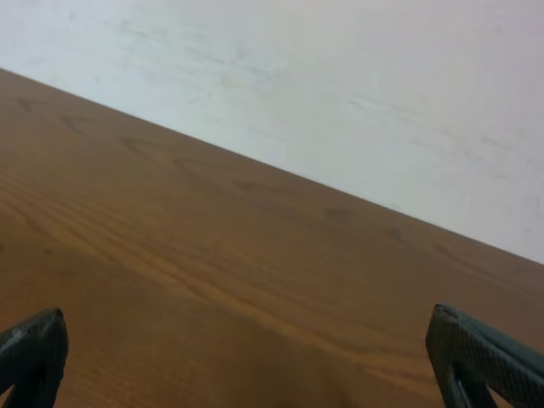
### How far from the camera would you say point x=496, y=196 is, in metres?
0.564 metres.

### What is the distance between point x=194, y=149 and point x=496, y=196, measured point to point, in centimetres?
46.2 centimetres.

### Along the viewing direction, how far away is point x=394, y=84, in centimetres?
52.8 centimetres.

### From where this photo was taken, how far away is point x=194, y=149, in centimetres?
58.5 centimetres.

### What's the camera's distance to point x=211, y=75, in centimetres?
57.7 centimetres.

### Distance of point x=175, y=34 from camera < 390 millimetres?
Nope.

